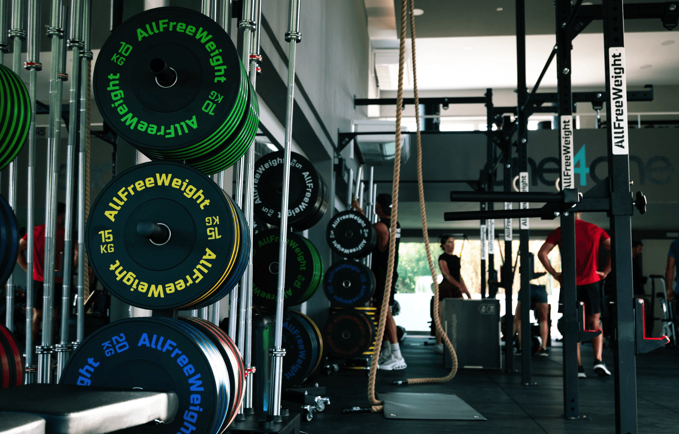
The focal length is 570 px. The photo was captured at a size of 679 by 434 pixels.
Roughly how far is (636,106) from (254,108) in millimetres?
11311

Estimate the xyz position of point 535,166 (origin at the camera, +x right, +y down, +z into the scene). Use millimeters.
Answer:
(2613, -679, 7547)

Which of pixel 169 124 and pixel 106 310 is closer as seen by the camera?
pixel 169 124

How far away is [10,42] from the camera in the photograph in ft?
9.80

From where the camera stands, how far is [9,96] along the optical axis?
1354 millimetres

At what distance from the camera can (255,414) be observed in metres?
2.07

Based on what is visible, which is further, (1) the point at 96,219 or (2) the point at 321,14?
(2) the point at 321,14

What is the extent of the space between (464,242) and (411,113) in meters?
2.65

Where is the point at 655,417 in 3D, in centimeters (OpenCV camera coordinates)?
(150, 95, 268)

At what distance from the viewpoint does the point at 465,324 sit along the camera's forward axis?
4.51 metres

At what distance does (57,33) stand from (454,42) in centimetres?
849

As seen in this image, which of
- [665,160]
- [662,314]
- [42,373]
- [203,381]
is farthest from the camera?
[662,314]

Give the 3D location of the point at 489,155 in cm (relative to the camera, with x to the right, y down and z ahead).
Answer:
(151, -62, 569)

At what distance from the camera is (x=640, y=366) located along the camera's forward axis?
4961 millimetres

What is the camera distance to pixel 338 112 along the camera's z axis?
5.56 meters

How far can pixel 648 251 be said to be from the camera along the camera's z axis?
388 inches

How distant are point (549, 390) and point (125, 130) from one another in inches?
116

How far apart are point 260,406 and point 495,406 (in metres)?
1.34

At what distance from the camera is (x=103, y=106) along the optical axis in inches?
57.7

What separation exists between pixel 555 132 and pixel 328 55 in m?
4.08

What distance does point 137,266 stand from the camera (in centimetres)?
143

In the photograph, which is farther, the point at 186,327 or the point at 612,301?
the point at 612,301

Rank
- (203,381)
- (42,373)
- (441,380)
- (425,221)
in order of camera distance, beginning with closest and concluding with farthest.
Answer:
(203,381)
(42,373)
(425,221)
(441,380)
